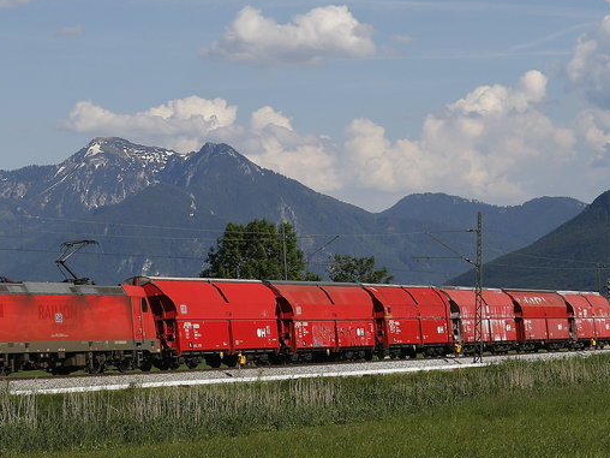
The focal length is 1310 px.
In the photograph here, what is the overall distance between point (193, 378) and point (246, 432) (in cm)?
1346

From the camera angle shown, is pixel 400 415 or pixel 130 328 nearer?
pixel 400 415

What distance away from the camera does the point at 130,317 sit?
67688 mm

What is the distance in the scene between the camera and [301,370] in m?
68.3

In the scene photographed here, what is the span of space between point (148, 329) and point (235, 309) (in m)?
6.65

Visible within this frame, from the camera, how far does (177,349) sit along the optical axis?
6991 cm

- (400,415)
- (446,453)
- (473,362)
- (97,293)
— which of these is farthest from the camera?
(473,362)

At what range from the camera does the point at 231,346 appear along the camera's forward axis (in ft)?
240

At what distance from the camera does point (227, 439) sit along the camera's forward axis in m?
44.8

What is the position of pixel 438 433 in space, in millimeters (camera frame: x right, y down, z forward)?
(4483, 6817, 44328)

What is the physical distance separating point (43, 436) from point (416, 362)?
37.8 metres

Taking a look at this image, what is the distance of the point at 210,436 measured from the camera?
46.4 metres

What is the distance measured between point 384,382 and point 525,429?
1910cm

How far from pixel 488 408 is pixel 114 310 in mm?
21149

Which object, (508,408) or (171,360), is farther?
(171,360)

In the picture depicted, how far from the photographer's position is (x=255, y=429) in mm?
48850

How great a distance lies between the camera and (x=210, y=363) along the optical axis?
74167mm

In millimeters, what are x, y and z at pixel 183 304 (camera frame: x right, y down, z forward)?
(-6483, 4021, 70308)

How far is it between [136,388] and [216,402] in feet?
10.5

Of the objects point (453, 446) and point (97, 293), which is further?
point (97, 293)

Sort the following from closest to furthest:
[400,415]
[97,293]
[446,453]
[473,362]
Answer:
[446,453] → [400,415] → [97,293] → [473,362]

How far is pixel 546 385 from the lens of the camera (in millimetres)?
67342

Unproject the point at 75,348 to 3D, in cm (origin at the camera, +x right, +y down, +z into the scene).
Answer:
(-1109, 573, 6398)
